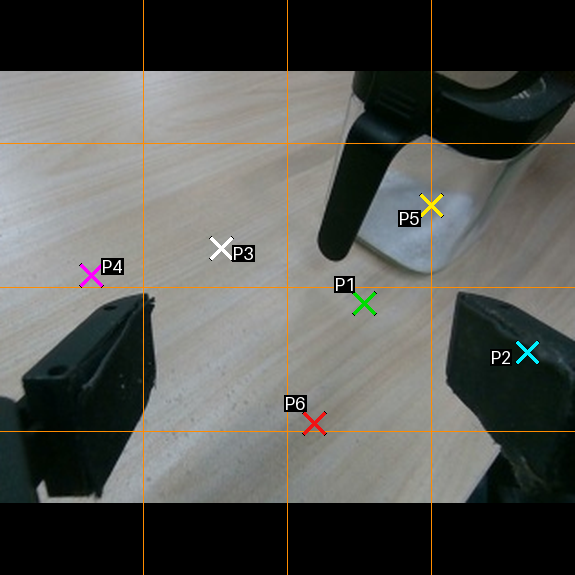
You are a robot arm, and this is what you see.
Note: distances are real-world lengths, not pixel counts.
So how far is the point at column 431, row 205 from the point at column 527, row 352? 10.9 cm
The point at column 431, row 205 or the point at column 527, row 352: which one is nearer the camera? The point at column 527, row 352
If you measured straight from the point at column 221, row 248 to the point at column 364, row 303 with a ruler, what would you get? 7.4 cm
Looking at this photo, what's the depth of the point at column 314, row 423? 14.4 cm
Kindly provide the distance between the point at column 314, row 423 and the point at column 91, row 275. 11.4 cm
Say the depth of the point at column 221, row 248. 19.3 cm
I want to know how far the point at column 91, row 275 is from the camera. 17.2 cm
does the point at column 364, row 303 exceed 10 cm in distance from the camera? Yep
